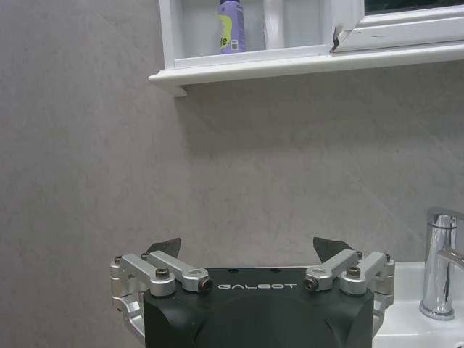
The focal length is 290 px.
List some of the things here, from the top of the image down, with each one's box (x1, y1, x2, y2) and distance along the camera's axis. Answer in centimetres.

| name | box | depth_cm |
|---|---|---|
| purple bottle | [218, 0, 246, 54] | 48.5 |
| white wall cabinet | [149, 0, 464, 96] | 54.5 |
| white tube | [263, 0, 285, 50] | 50.0 |
| chrome faucet | [420, 207, 464, 320] | 47.4 |
| white sink | [373, 262, 464, 348] | 48.6 |

